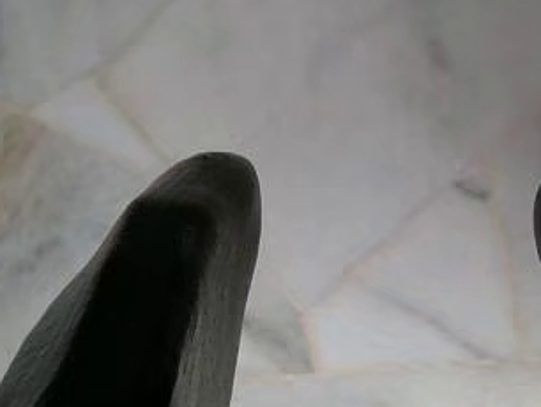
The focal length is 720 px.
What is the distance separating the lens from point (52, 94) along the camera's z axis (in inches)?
31.20

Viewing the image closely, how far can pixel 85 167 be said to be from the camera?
78.6 centimetres

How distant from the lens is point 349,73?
67.9 cm

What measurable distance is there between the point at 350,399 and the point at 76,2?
19.73 inches

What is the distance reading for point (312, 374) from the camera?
2.384 ft

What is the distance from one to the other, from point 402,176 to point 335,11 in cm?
17.2

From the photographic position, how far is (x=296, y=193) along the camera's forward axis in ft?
2.325

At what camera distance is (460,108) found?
64.7cm

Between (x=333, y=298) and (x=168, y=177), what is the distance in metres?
0.632

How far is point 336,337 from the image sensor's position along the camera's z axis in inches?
28.07

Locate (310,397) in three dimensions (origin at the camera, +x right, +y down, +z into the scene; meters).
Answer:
(0.042, 0.190, 0.731)

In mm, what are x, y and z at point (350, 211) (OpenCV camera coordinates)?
(79, 7, 693)

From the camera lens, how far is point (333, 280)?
706 mm

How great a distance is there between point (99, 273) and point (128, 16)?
726 millimetres

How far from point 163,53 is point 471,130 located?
32.3 centimetres

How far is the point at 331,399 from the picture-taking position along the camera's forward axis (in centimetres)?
72.3

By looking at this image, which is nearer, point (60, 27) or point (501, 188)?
point (501, 188)

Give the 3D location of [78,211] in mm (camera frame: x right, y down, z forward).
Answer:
(-202, 6, 794)

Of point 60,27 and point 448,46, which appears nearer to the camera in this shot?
point 448,46

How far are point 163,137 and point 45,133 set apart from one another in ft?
0.468
